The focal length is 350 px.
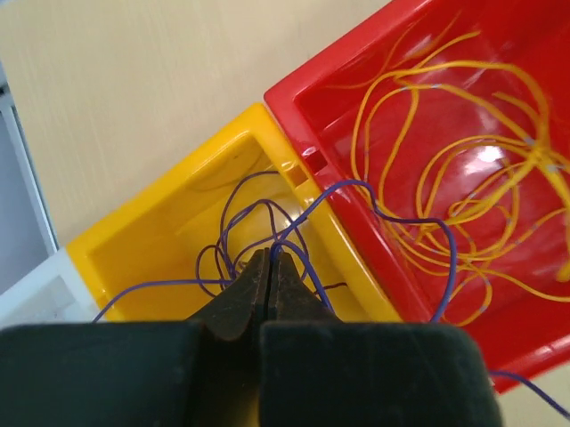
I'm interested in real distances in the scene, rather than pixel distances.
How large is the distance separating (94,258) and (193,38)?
0.150 metres

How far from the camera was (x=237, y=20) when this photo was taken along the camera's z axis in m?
0.215

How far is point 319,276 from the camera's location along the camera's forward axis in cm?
21.7

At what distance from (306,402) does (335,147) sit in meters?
0.186

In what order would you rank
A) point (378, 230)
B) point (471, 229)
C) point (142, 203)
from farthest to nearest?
point (471, 229)
point (142, 203)
point (378, 230)

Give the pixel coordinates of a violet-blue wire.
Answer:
(451, 263)

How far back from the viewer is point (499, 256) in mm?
194

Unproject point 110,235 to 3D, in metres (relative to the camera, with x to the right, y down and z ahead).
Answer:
(-0.083, 0.008, 0.163)

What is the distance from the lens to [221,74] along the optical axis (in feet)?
0.725

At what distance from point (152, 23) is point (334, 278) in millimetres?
204

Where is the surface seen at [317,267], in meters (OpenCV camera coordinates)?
(0.019, 0.030, 0.217)

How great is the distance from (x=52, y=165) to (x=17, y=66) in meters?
0.076

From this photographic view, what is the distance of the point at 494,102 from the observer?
18.7 cm

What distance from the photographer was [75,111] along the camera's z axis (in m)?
0.249

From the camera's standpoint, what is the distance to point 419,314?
0.136 meters

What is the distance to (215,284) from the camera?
0.234m

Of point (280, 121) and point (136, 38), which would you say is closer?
point (280, 121)

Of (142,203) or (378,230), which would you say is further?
(142,203)
